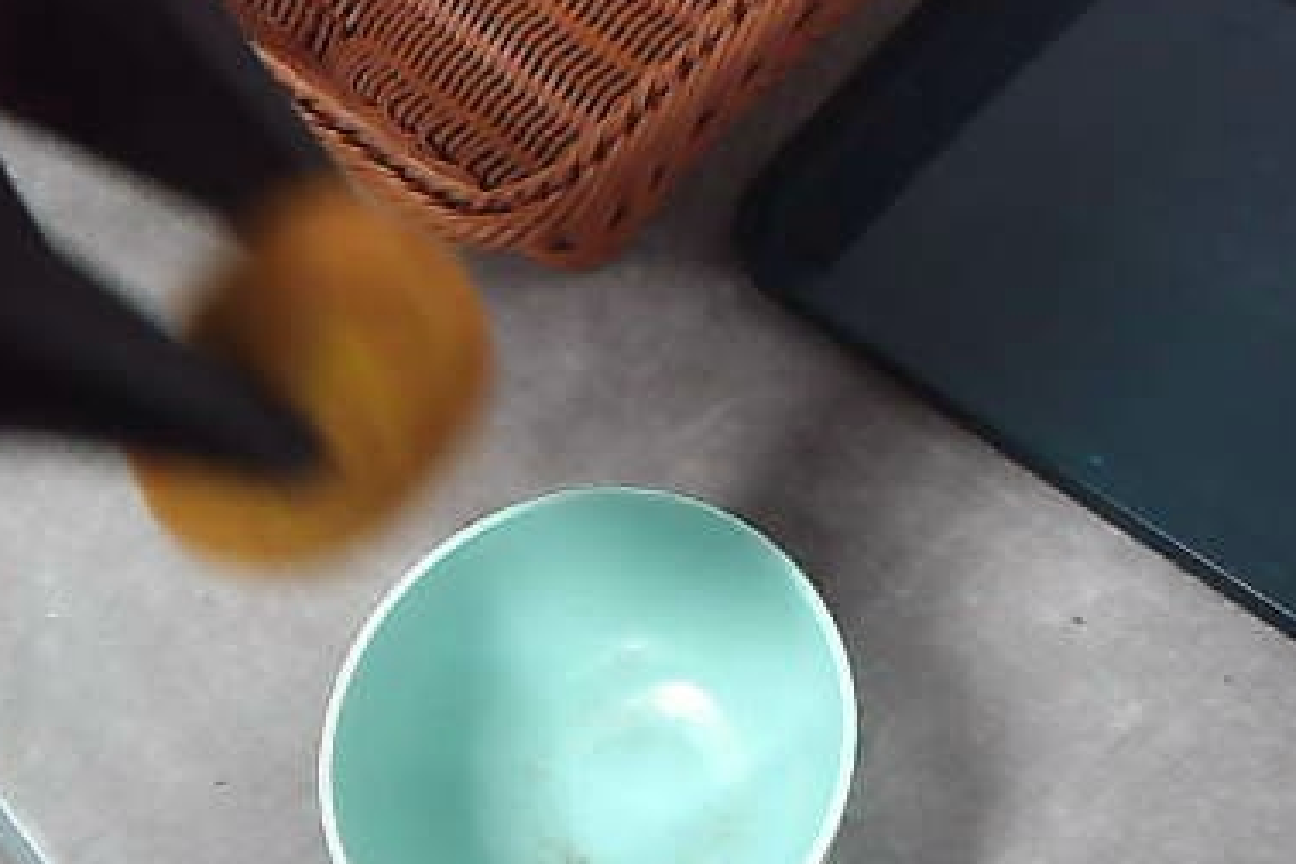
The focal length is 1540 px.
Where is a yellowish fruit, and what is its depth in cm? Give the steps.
Position in the image: (313, 382)
Edge pixels: (200, 309), (425, 478)
Size in pixels = √((425 − 200)² + (478 − 309)²) = 281 px
Real size ≈ 4.1 cm
Depth = focal length × real size ÷ size in pixels = 1540 × 4.1 ÷ 281 = 22.5 cm
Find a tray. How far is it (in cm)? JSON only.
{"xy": [1232, 276], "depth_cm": 38.5}
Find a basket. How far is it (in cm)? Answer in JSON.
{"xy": [516, 5], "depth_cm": 48.5}
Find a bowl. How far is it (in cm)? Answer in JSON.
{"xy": [584, 752], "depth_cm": 38.5}
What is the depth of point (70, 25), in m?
0.235
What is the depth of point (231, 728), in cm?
42.4
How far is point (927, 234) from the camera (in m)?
0.416
